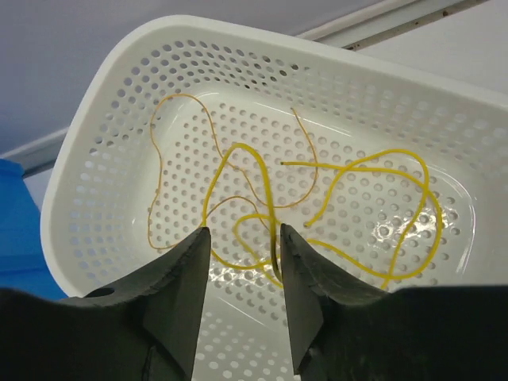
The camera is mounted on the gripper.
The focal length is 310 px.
Keeping the camera still, which direction would the white basket at pixel [360, 105] have to move to be centred left-to-right in the image? Answer left or right.
Answer:
left
Does the white basket at pixel [360, 105] need to move down or up in the image so that it reaches the blue bin at pixel [24, 269]?
Answer:
down
To withdraw sideways from the blue bin at pixel [24, 269], should the gripper move to the left or to the right?
Answer:
right
